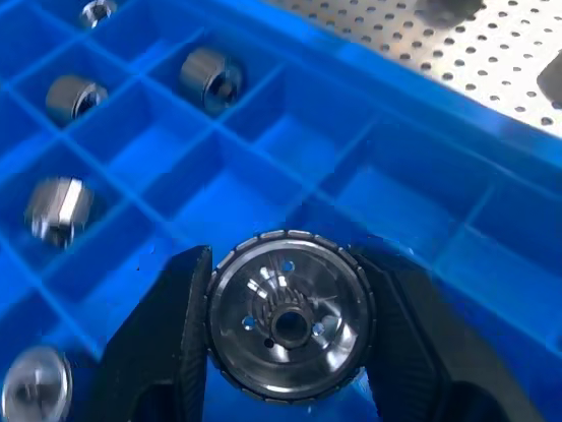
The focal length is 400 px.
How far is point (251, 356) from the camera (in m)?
0.090
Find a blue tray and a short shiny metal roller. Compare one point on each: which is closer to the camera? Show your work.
Blue tray: pixel (467, 208), depth ≈ 17.3 cm
Short shiny metal roller: pixel (292, 310), depth ≈ 8.5 cm
Comparison: 8.5 < 17.3
Answer: short shiny metal roller
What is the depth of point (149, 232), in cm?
19.5
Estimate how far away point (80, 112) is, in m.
0.222
